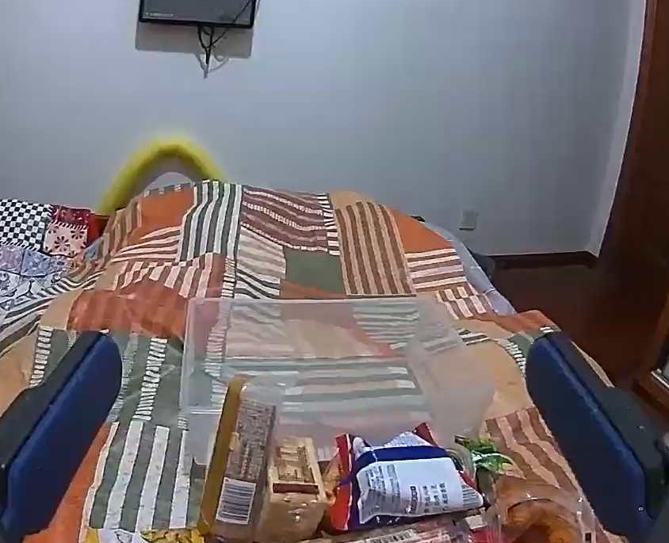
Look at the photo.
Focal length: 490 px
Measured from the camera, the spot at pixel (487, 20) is 67.7 in away.
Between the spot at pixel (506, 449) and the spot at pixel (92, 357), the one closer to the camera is the spot at pixel (92, 357).
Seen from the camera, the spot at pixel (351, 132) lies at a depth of 70.6 in.
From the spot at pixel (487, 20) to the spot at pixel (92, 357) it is 80.0 in.
